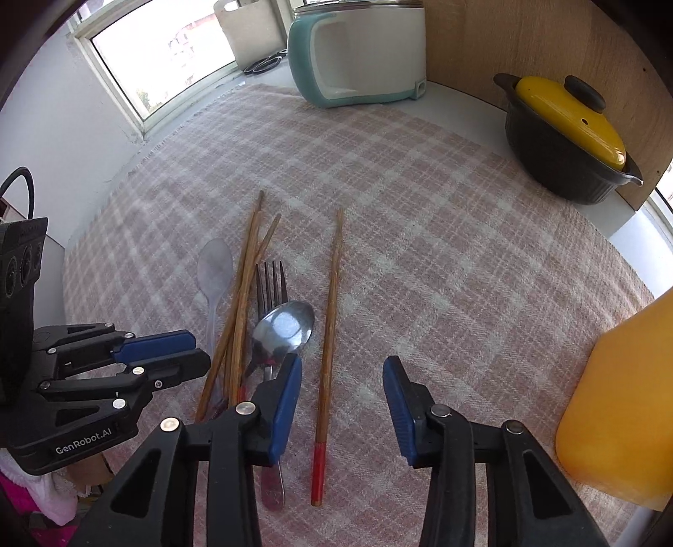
(1) How far is the lone chopstick @ [330, 333] away from the checked cloth @ [442, 253] (cm)? Digits only.
Solution: 10.0
(2) The spot at [191, 344] — depth (cm)? Digits only.
Solution: 15.3
(3) Determine the distance from the spot at [348, 479] to the spot at [431, 197]. I need it in cm. Digits only.
Solution: 22.3
(4) For the spot at [431, 197] and the spot at [457, 373], whose distance to the camera is larger?
Solution: spot at [431, 197]
(5) is the spot at [444, 333] nearer to camera compared to the spot at [210, 244]
Reply YES or NO.
Solution: YES
(6) Distance of the lone chopstick @ [330, 333] from the lens (cm)? Digits only.
Solution: 16.9
